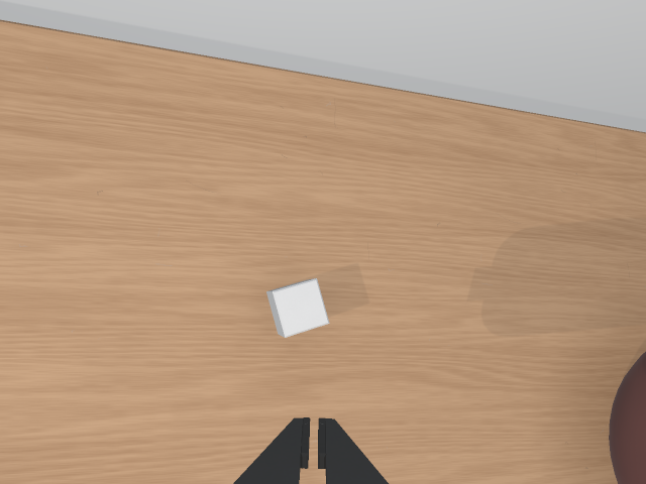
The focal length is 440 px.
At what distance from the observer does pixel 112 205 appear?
0.691ft

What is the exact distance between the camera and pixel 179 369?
0.688ft

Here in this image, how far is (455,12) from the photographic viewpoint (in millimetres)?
532

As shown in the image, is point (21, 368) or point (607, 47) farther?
point (607, 47)

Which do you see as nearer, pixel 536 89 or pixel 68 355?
pixel 68 355

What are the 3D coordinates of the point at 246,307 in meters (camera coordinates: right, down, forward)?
(-0.038, 0.032, 0.221)

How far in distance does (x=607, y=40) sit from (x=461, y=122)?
460 millimetres

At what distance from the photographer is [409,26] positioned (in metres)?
0.56

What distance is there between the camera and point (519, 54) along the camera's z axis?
61.4 centimetres

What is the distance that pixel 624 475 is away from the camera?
0.22 metres

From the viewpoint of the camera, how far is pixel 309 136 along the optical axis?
9.46 inches

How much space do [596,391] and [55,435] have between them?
292 mm

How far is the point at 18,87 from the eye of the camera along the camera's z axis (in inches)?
8.12

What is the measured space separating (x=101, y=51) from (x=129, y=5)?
40.4cm

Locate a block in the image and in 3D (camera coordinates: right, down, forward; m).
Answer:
(298, 308), at (-0.011, 0.031, 0.205)

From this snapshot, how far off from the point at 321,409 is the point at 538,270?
15.4 cm

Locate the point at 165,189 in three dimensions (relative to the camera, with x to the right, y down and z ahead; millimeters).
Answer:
(-78, -26, 218)
